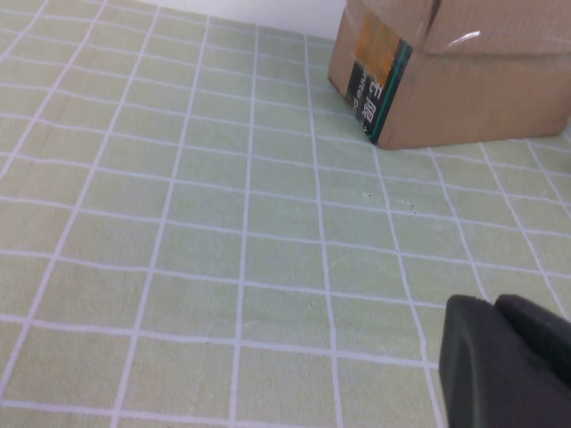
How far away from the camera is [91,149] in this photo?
1.144 ft

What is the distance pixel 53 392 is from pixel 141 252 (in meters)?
0.09

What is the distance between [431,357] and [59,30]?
39.5cm

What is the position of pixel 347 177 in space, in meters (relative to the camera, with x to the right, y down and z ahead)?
(0.046, -0.034, 0.379)

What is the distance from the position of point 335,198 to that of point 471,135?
0.15 m

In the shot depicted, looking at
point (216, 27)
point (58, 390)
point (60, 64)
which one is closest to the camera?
point (58, 390)

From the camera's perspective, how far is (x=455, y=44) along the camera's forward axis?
362 millimetres

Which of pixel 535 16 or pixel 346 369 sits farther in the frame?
pixel 535 16

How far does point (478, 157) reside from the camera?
43.3 centimetres

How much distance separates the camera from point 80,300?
0.860 feet

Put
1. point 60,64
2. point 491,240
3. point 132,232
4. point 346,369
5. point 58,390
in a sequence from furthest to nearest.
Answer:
point 60,64 > point 491,240 > point 132,232 > point 346,369 > point 58,390

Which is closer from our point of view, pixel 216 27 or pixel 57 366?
pixel 57 366

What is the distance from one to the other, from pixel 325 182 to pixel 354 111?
99 millimetres

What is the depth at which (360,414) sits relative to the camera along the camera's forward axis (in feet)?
0.81

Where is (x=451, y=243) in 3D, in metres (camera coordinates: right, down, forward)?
(0.108, 0.011, 0.347)

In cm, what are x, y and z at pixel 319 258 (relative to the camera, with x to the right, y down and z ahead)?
(2.2, 1.9, 31.4)

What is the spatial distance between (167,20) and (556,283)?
39.9 cm

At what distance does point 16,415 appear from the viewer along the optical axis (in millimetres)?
217

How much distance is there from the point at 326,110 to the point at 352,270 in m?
0.18

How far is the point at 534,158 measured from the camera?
448 mm

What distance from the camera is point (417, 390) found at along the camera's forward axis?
0.853 ft

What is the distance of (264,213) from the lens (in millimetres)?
334
